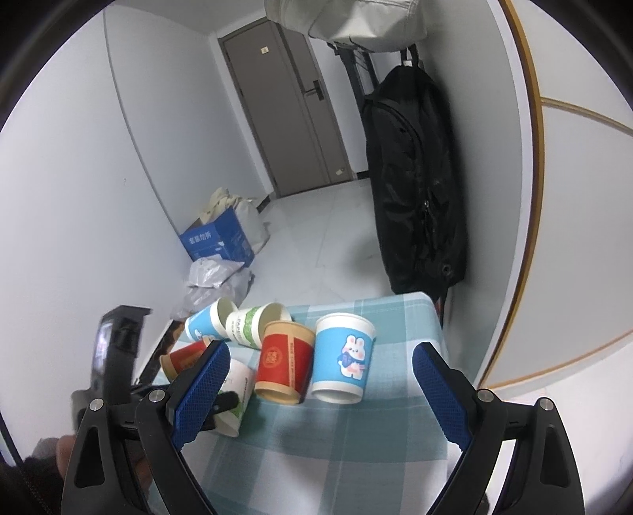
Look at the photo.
Input: Which has the larger distance to the camera, the checked cloth at pixel (356, 436) or the point at (151, 137)?
Output: The point at (151, 137)
Input: Which has the larger distance to the camera, the point at (122, 175) or the point at (223, 442)?
Output: The point at (122, 175)
Input: Which has the larger distance to the camera, the point at (472, 245) or the point at (336, 195)?
Output: The point at (336, 195)
Input: Which has the larger distance to the camera, the point at (421, 236) or the point at (308, 121)?
Output: The point at (308, 121)
Input: What's the distance between the point at (308, 121) and the checked cloth at pixel (356, 436)?
Output: 254.2 centimeters
Input: In the actual world, the point at (151, 137) is how far from the point at (336, 195)?
Output: 163.2 centimeters
